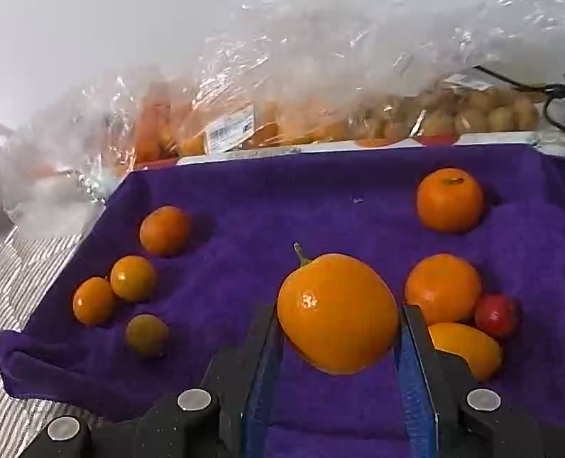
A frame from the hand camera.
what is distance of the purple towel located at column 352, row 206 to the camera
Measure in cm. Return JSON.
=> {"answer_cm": 30.8}
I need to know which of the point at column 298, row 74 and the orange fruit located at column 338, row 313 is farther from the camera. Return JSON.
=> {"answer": "point at column 298, row 74"}
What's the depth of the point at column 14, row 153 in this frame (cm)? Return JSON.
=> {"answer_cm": 43.1}
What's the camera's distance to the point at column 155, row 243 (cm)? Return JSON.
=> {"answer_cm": 32.0}
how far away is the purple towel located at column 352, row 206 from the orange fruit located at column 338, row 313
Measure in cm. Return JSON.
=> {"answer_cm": 21.2}
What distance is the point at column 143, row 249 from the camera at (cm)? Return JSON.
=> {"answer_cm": 35.0}
